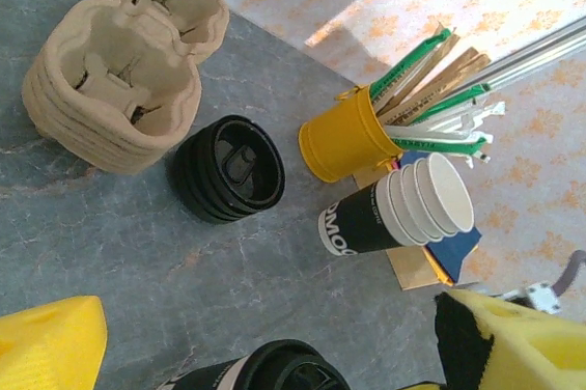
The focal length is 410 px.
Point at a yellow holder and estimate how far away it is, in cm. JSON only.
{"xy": [345, 140], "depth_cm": 50.0}
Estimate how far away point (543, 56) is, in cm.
73.5
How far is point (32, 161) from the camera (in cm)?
29.7
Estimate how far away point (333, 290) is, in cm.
48.1
